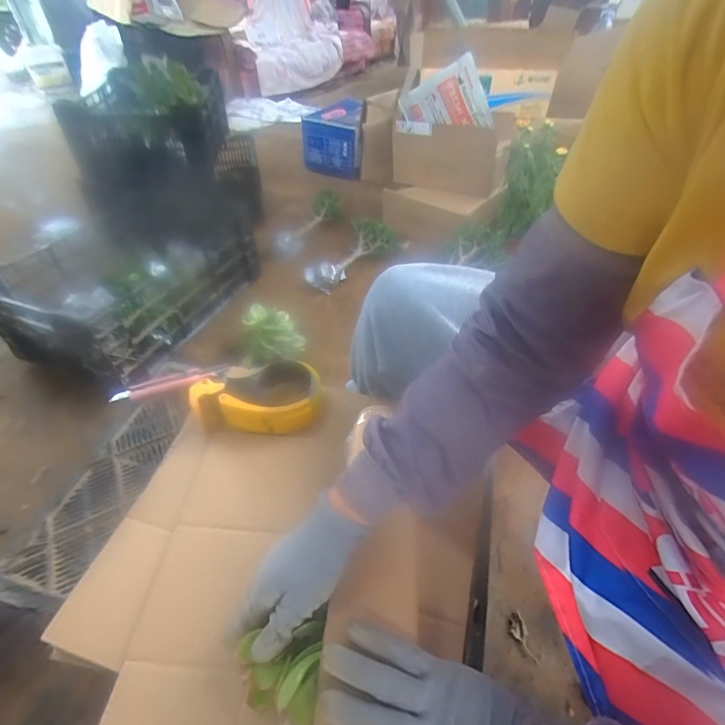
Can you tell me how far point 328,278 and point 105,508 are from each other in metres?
0.967

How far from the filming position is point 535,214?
1243 mm

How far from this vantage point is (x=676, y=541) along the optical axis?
0.290 meters

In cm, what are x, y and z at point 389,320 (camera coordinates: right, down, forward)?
(3.2, -5.0, 48.1)

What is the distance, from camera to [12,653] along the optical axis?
640 mm

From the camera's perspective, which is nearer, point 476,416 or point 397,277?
point 476,416

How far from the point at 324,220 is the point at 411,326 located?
52.70 inches

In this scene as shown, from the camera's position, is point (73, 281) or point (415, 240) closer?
point (73, 281)

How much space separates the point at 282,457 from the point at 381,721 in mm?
325

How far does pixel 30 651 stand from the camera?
2.092 feet

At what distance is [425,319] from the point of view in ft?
1.536

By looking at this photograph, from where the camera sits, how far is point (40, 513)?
2.468 feet

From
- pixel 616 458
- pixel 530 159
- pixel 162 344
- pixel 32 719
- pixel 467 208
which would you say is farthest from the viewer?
pixel 467 208

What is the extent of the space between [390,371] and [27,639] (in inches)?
28.67

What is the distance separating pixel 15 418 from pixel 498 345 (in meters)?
1.168

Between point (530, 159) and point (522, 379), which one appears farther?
point (530, 159)

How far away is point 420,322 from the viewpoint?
471 mm

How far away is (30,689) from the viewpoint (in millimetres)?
609

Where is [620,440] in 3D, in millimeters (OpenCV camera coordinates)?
(236, 71, 374)

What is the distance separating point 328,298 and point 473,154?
2.348 feet

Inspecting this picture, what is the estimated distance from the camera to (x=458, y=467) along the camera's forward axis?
0.329 m

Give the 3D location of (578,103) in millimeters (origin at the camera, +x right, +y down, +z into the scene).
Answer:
(652, -782, 1235)

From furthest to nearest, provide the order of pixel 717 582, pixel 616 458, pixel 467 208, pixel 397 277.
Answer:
pixel 467 208, pixel 397 277, pixel 616 458, pixel 717 582
